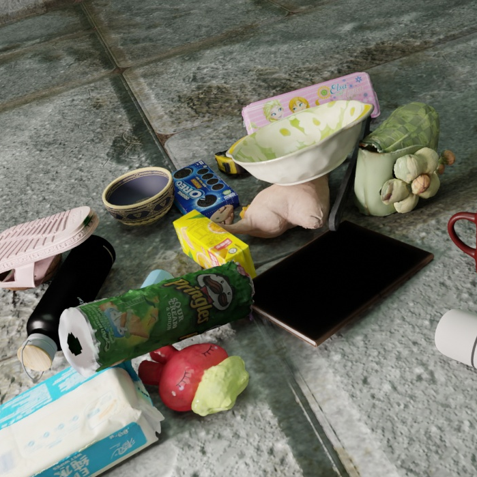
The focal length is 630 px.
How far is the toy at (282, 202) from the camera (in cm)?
93.8
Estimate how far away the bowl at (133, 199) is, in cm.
98.1
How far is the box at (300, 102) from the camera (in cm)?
111.5
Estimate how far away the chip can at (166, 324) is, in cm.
68.2
